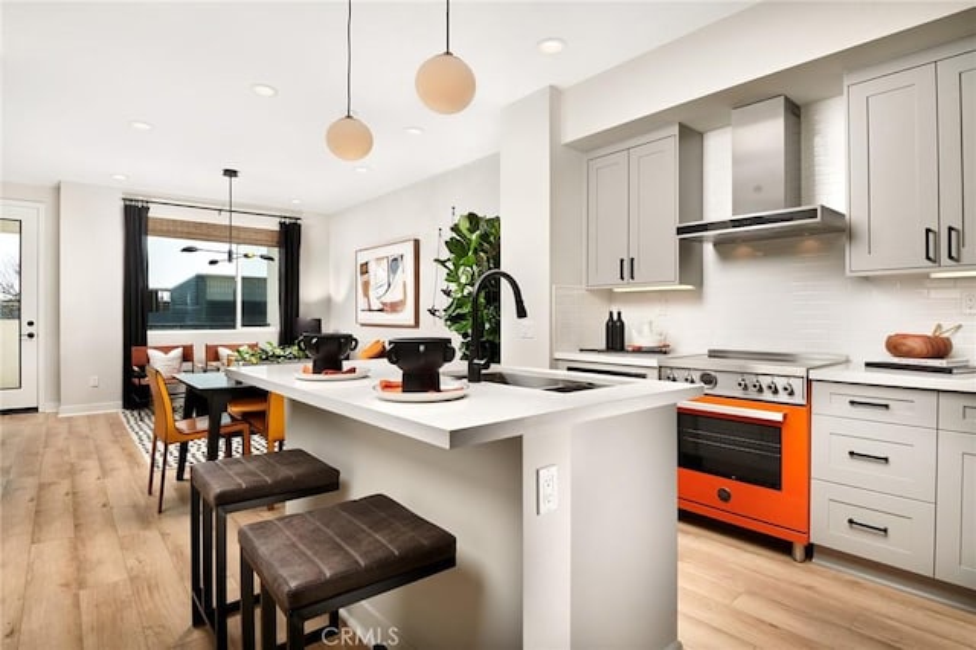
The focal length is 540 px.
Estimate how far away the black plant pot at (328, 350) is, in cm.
190.7
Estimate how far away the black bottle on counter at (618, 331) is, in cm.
386.2
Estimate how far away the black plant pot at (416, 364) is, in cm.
144.4
